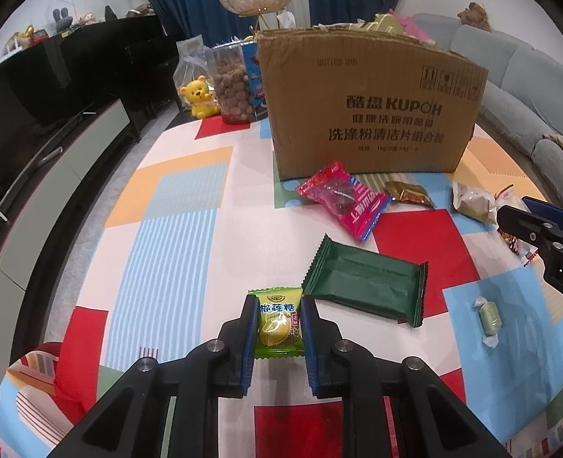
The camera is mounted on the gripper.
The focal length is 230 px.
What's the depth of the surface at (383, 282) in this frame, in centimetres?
The surface at (383, 282) sits about 15.6 centimetres away.

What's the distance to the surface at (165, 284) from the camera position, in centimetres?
Depth: 18.8 centimetres.

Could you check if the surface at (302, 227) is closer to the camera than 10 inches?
yes

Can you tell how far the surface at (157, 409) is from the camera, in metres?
It's roughly 0.051 metres from the lens.

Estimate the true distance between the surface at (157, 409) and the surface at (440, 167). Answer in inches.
Estimated: 13.0 inches.

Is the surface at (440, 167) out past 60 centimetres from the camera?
no

